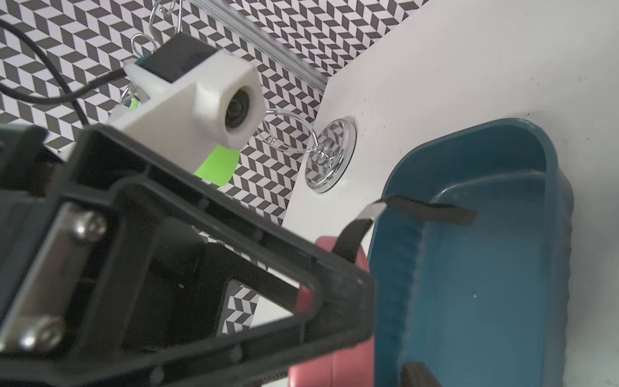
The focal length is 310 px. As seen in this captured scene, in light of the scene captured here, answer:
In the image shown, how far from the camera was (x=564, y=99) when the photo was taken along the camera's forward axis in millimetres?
276

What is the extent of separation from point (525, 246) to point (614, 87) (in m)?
0.138

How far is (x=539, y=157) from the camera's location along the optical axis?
24.6 cm

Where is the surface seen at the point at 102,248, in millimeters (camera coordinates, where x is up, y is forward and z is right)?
(-12, 70, -48)

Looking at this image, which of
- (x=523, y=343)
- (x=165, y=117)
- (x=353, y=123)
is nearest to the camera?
(x=165, y=117)

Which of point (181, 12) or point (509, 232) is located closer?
point (509, 232)

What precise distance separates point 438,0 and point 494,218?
38.7 cm

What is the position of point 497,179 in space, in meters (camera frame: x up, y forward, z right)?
(0.012, 0.286, 0.173)

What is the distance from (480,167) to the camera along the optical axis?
29.3 centimetres

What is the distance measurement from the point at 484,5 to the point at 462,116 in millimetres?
162

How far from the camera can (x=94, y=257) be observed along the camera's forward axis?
0.069 meters

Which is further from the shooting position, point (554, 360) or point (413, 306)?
point (413, 306)

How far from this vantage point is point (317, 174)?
588 millimetres

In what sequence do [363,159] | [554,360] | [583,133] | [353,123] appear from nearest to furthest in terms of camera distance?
[554,360] → [583,133] → [363,159] → [353,123]

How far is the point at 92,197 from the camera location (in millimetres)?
67

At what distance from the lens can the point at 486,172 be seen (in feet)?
0.964

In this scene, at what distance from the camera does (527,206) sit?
0.837 ft

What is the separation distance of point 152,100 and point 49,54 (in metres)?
0.600

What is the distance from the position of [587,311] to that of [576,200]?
0.254 ft

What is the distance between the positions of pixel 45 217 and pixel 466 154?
30.5 centimetres

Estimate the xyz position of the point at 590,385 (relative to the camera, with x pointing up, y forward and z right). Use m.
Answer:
(-0.112, 0.192, 0.176)

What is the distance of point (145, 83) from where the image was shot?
0.410 ft

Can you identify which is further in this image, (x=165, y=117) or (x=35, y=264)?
(x=165, y=117)
